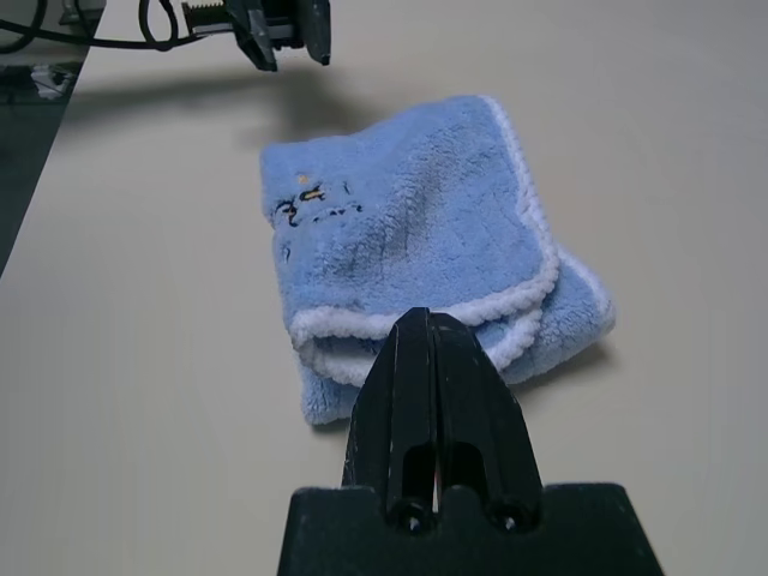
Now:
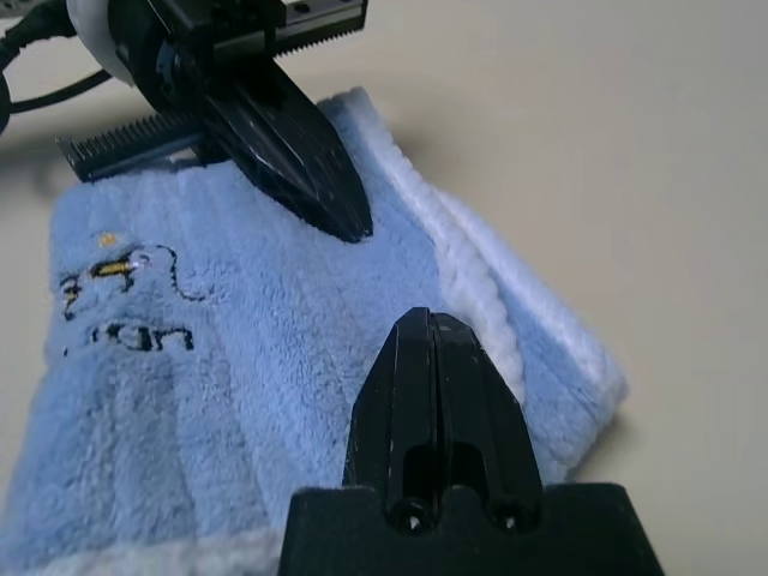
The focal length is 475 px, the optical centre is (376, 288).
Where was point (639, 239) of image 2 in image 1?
[608, 238]
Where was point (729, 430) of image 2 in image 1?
[630, 350]
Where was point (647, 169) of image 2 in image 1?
[630, 196]
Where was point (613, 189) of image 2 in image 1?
[601, 205]
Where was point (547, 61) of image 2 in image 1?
[577, 111]
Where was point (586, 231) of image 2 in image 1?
[572, 227]
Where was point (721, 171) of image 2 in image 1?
[686, 206]
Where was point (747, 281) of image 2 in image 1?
[676, 275]
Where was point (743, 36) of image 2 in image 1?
[742, 113]
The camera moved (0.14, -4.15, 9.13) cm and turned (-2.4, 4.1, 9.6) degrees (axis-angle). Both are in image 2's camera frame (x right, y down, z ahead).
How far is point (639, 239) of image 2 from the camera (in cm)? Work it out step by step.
Match in image 1: (608, 238)
Lens distortion: small
Corrected for the turn = (608, 238) rotated by (2.4, -4.1, -9.6) degrees = (556, 185)
Shift in x = 556 − 639 = -83 px
Pixels from centre = 556 − 376 = 180 px
Depth = (focal length × move right − pixels from centre × move ahead) / shift = (475 × 0.14 − 180 × 9.13) / (-83) = (66.5 − 1643.4) / (-83) = -1576.9 / (-83) = 19.0 cm
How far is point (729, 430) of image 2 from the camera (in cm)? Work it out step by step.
Match in image 1: (630, 350)
Lens distortion: small
Corrected for the turn = (630, 350) rotated by (2.4, -4.1, -9.6) degrees = (592, 289)
Shift in y = 289 − 430 = -141 px
Pixels from centre = 289 − 288 = 1 px
Depth = (focal length × move down − pixels from centre × move ahead) / shift = (475 × (-4.15) − 1 × 9.13) / (-141) = (-1971.25 − 9.13) / (-141) = -1980.38 / (-141) = 14.0 cm
